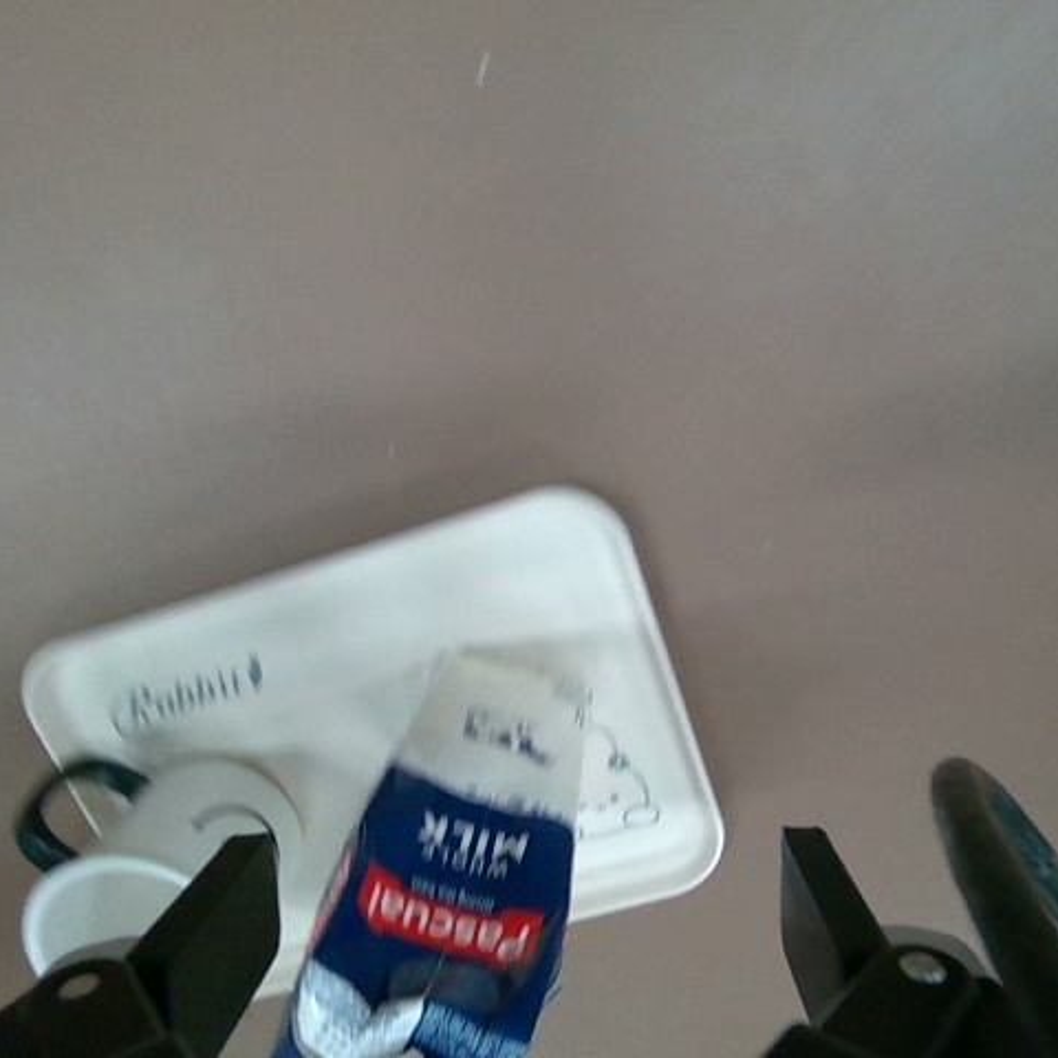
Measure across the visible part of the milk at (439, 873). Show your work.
Physical size ≈ 7.3 cm
Edge pixels: (346, 844), (569, 915)
Size in pixels = sqrt((569 - 346)^2 + (915 - 844)^2) = 234 px
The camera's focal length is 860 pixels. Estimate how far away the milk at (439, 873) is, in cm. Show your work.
Distance from the camera = focal length * physical size / size in pixels = 860 * 7.3 / 234 = 26.8 cm
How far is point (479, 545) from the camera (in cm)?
38.9
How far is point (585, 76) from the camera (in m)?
0.332
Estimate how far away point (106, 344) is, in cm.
37.1
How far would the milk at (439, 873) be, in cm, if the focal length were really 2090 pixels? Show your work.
Distance from the camera = focal length * physical size / size in pixels = 2090 * 7.3 / 234 = 65.2 cm
